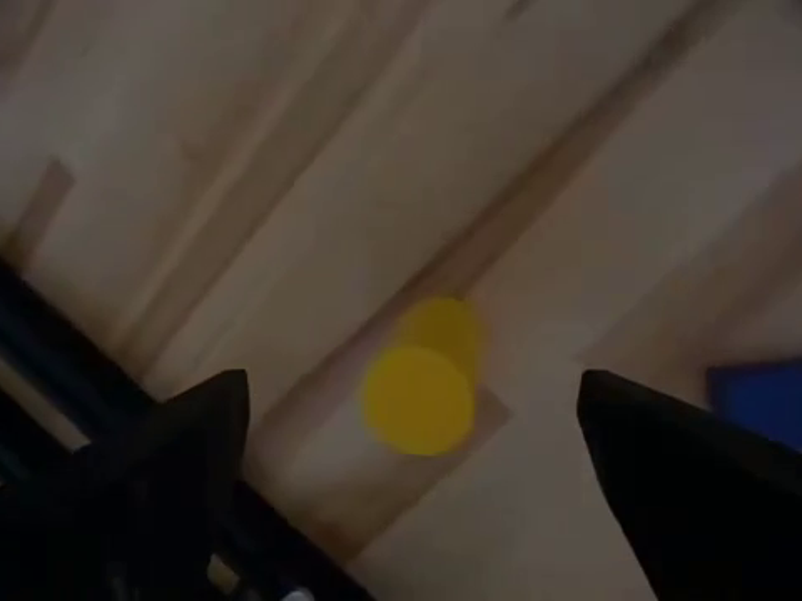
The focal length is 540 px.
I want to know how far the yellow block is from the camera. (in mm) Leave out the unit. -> 131
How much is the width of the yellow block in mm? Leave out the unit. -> 26
